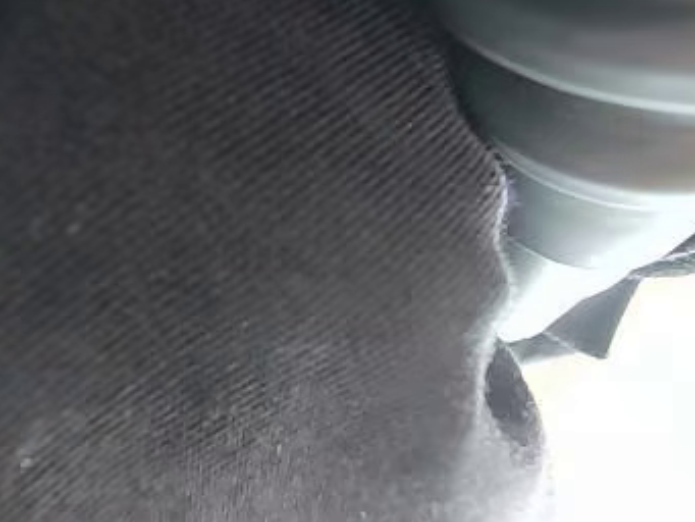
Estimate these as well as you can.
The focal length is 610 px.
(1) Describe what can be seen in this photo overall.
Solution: A dark, soft-looking fabric fills most of the view, very close to the camera. At the upper right there is a smooth, rounded greyish surface with curved bands, and a dark angular shape below it. The lower right is washed out by bright light.
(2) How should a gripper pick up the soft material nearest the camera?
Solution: Pinch a loose edge or fold of it gently and lift slowly so it doesn't snag.
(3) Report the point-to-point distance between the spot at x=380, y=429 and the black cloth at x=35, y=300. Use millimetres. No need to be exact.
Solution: 37
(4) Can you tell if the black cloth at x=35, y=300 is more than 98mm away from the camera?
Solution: no
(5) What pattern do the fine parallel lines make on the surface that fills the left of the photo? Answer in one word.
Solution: Ribbed
